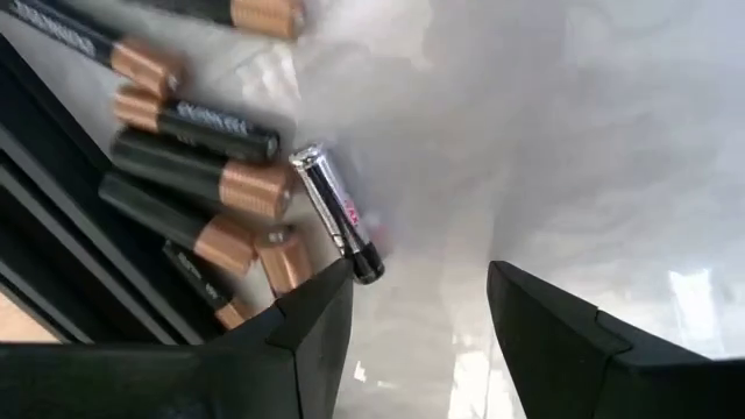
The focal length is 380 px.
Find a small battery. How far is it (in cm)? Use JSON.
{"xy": [311, 162], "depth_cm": 9.5}
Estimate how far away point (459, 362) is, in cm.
13.8
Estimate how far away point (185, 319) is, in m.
0.13
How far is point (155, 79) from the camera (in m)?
0.09
